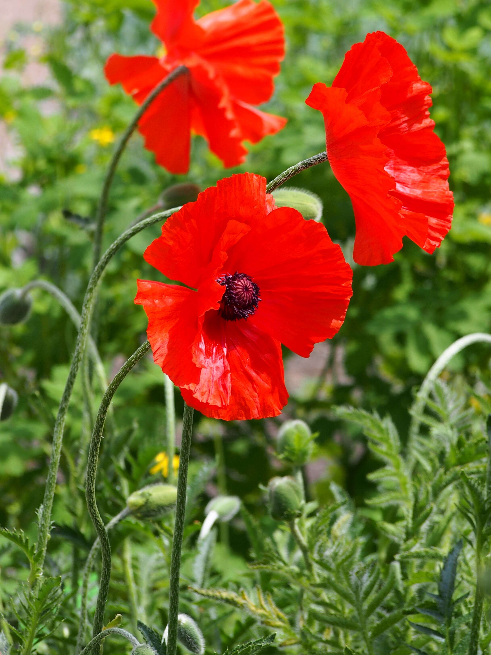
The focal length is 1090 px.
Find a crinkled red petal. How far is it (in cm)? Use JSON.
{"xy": [294, 279], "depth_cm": 55.1}
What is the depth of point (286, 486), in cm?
66.6
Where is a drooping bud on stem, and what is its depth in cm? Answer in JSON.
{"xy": [299, 201], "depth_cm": 58.6}
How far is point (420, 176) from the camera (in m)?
0.58
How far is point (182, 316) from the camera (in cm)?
52.9
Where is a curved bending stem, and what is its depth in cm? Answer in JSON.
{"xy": [72, 377], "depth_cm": 59.0}
